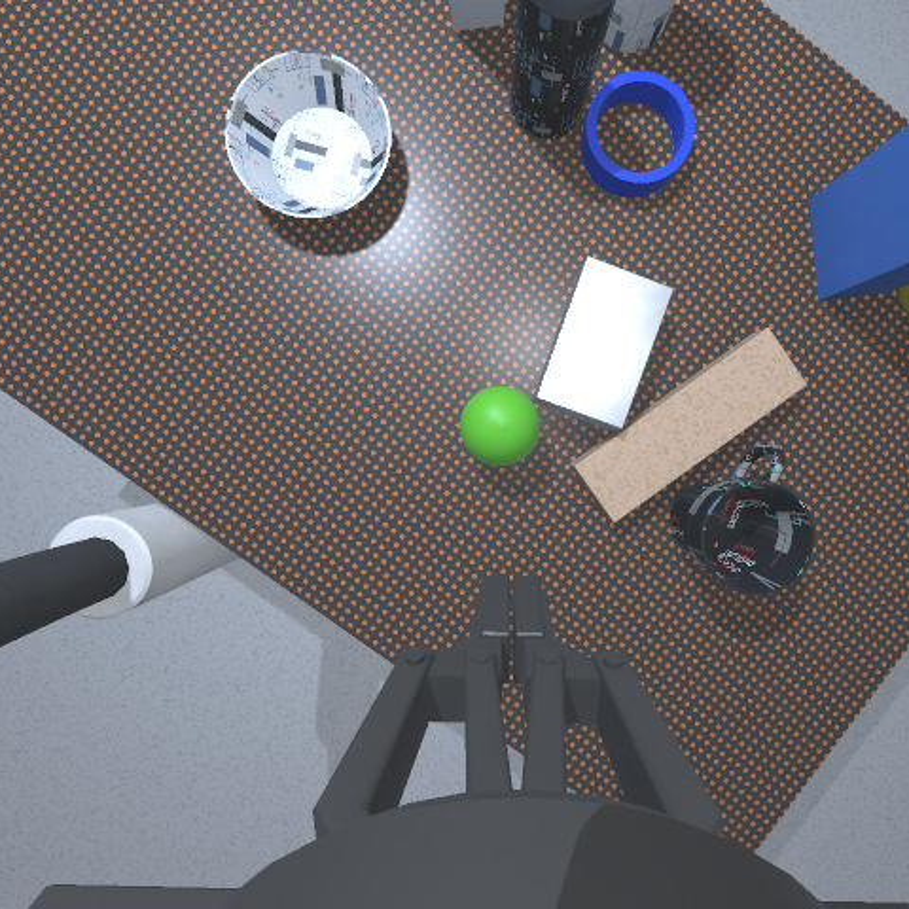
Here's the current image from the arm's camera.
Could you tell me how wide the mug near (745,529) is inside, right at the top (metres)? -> 0.082m
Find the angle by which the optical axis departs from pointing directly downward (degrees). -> 5°
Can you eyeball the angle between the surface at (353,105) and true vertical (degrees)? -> 37°
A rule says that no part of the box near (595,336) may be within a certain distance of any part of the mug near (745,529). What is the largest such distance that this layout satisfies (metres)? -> 0.084m
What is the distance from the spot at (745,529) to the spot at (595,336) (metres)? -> 0.226m
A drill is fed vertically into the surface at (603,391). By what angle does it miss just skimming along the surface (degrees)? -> 90°
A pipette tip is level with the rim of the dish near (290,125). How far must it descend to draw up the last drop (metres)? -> 0.031m
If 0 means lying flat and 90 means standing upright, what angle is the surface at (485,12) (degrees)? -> 90°
